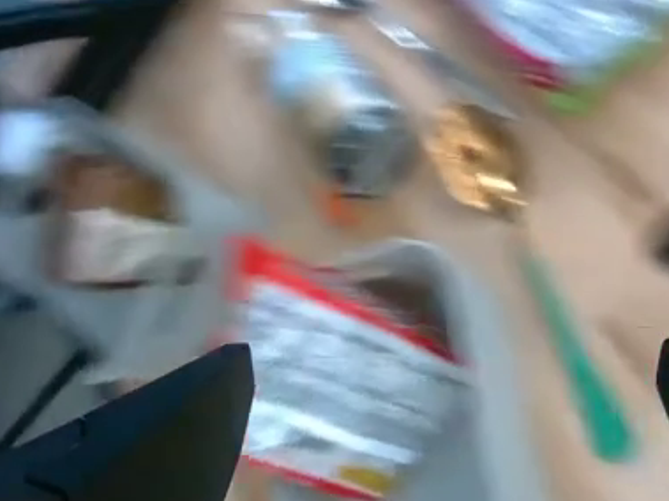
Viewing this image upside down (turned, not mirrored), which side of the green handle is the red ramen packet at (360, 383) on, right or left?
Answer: Right.
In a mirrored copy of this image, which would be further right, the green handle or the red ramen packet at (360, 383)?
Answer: The red ramen packet.
